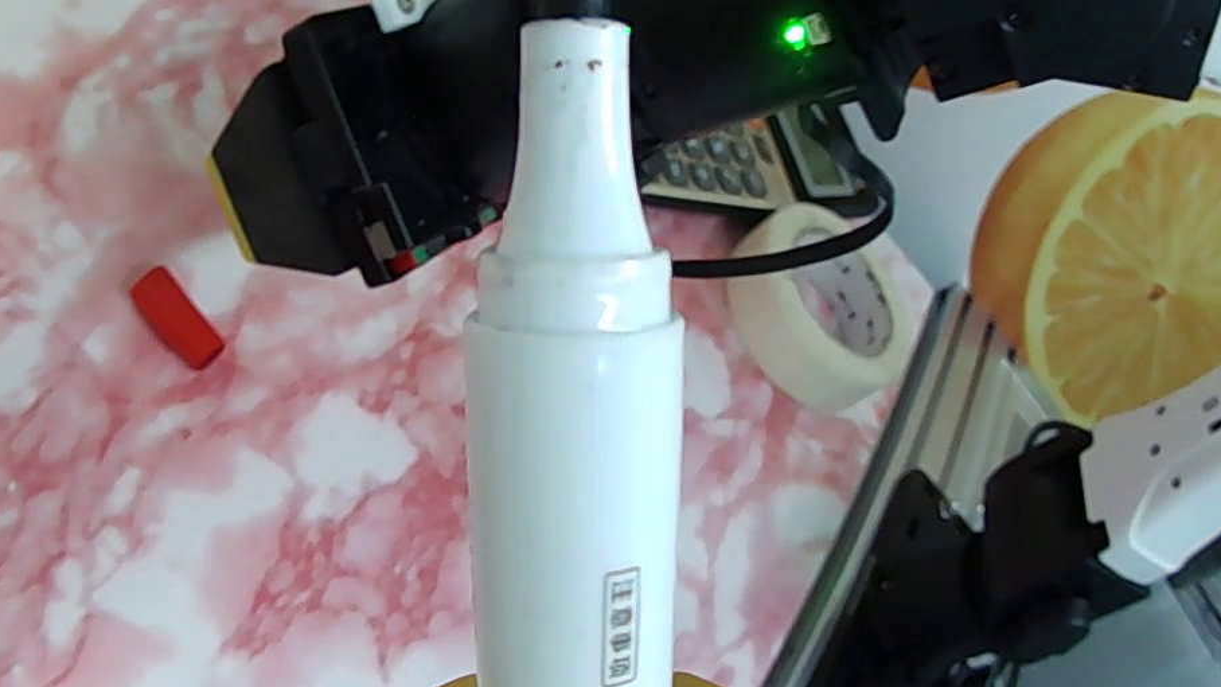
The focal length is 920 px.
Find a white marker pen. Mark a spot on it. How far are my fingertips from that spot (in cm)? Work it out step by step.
Where the fingertips would meet: at (525, 680), depth ≈ 9.2 cm
White marker pen: at (570, 442), depth ≈ 5.6 cm
Forward = object depth − fingertip depth = 5.6 − 9.2 = -3.6 cm
Right of the fingertips ≈ 0.5 cm
Down from the fingertips ≈ -3.5 cm
Straight-line distance = √(forward² + right² + down²) = √((-3.6)² + 0.5² + (-3.5)²) = 5.0 cm
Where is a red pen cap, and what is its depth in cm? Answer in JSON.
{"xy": [175, 320], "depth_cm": 29.6}
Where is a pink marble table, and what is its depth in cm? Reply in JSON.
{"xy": [7, 109], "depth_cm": 30.7}
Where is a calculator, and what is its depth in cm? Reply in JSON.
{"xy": [732, 170], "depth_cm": 51.8}
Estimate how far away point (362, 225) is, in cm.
22.4
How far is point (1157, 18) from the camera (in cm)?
14.4
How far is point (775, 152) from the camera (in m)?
0.55
